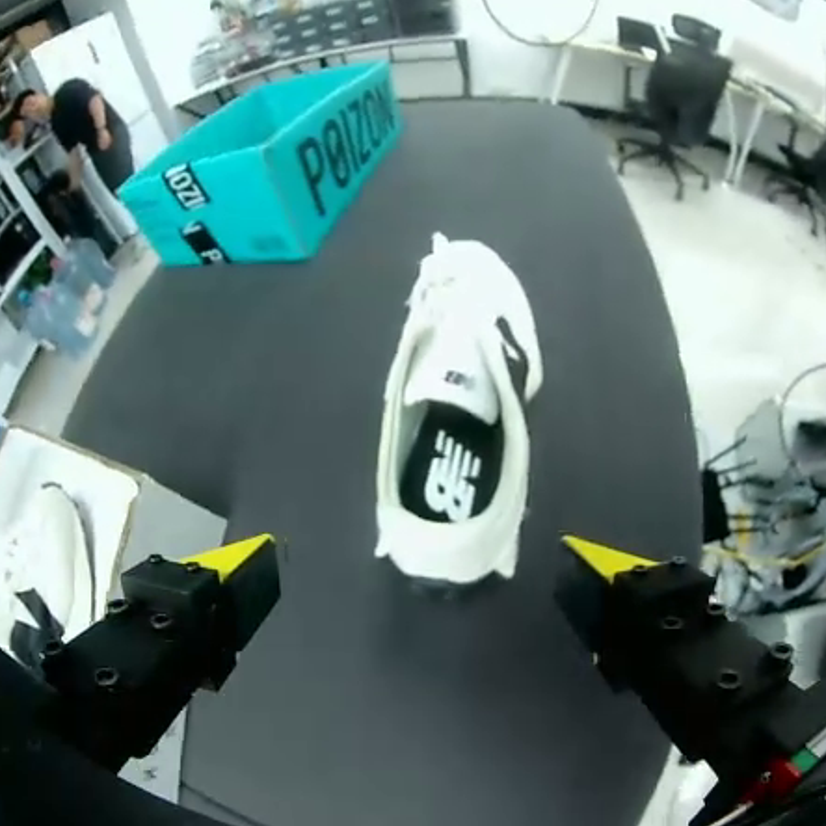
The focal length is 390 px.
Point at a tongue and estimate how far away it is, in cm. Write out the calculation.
Pixel: (449, 374)
Endpoints: (414, 363), (492, 381)
Apparent size = √((492 − 414)² + (381 − 363)²) = 80 px
True size ≈ 4.8 cm
Depth = focal length × true size ÷ apparent size = 390 × 4.8 ÷ 80 = 23.4 cm
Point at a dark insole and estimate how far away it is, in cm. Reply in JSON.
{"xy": [452, 462], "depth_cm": 24.9}
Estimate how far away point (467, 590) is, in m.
0.240
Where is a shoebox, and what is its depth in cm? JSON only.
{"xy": [255, 186], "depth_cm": 34.6}
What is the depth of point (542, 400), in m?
0.308
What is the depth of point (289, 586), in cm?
25.1
